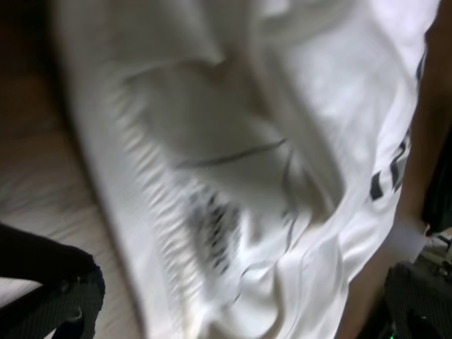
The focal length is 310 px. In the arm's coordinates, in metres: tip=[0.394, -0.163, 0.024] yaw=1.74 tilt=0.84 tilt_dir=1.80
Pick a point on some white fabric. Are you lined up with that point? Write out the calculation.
White fabric: at (244, 98)
Where the gripper would land if it went straight down: (214, 259)
Offset right in the picture: about 0.009 m
Offset up in the picture: about 0.053 m
Picture right, in the arm's axes = (cos(yaw), sin(yaw)) = (cos(1.74), sin(1.74)) = (-0.168, 0.986)
Picture up, in the arm's axes = (-sin(yaw), cos(yaw)) = (-0.986, -0.168)
Move = offset right * picture right + offset up * picture up = 0.009 * (-0.168, 0.986) + 0.053 * (-0.986, -0.168) = (-0.054, 0.000) m
Target = tip + move = (0.394, -0.163) + (-0.054, 0.000) = (0.340, -0.163) m
Distance to move = sqrt((-0.054)^2 + 0.000^2) = 0.054 m
Lined up (within 0.02 m)? 0.054 >= 0.02, so no
